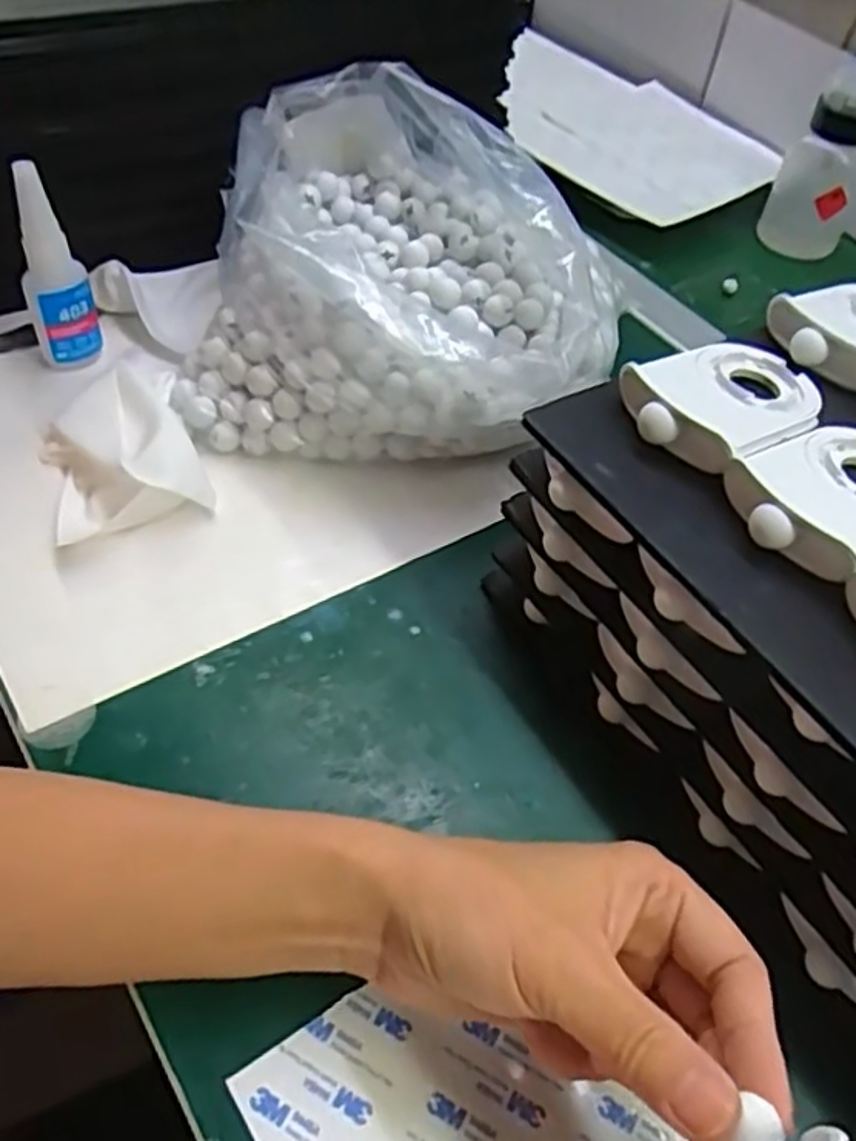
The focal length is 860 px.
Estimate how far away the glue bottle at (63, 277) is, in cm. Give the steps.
Endpoints: (21, 160), (79, 368)
Physical size: about 11.3 cm
Apparent size = sqrt((79 - 21)^2 + (368 - 160)^2) = 216 px
Distance = focal length * physical size / apparent size = 860 * 11.3 / 216 = 45.0 cm
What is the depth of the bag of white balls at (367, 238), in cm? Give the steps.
Endpoints: (183, 364), (615, 362)
Physical size: about 24.0 cm
Apparent size = sqrt((615 - 183)^2 + (364 - 362)^2) = 432 px
Distance = focal length * physical size / apparent size = 860 * 24.0 / 432 = 47.8 cm
